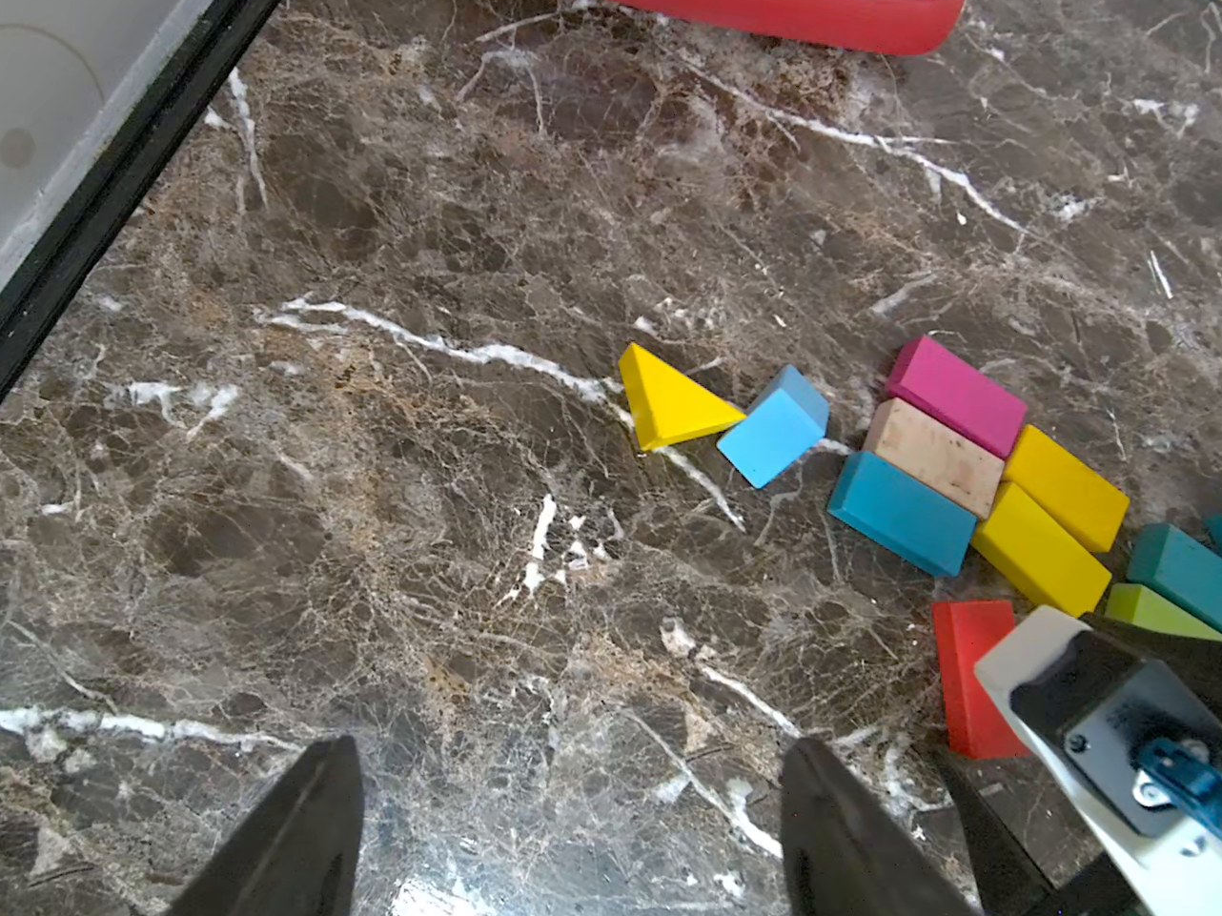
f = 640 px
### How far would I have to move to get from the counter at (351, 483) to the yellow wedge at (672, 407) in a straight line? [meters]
It's about 0.141 m.

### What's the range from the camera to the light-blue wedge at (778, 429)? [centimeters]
Estimated at 28.5 cm.

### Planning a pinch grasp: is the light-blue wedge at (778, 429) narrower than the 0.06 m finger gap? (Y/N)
Y.

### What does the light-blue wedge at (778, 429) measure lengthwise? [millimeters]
It comes to about 49 mm.

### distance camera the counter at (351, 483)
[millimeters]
Somewhere near 275 mm.

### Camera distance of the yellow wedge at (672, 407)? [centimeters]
Its depth is about 26.9 cm.

